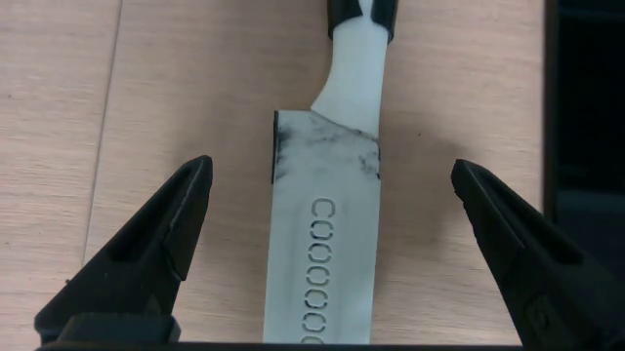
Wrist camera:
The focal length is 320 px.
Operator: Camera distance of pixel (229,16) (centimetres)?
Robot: ~13.5 centimetres
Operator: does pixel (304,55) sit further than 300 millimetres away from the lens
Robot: no
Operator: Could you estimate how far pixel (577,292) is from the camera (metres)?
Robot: ~0.069 metres
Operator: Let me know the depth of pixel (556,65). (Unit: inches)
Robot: ~5.4 inches
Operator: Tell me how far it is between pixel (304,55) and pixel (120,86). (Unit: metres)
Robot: ~0.078 metres
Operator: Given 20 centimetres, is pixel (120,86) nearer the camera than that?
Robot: yes
